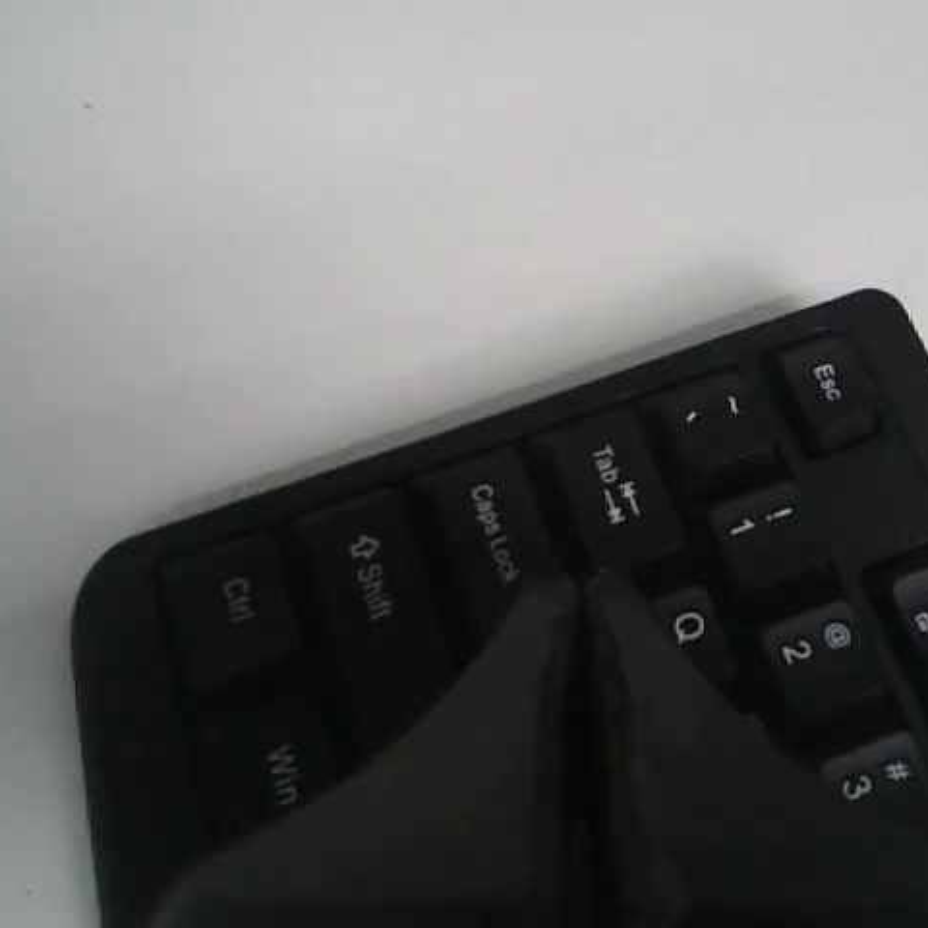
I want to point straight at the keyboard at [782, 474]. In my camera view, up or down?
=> Up
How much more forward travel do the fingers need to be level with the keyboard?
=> Roughly 1.3 inches
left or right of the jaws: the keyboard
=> Right
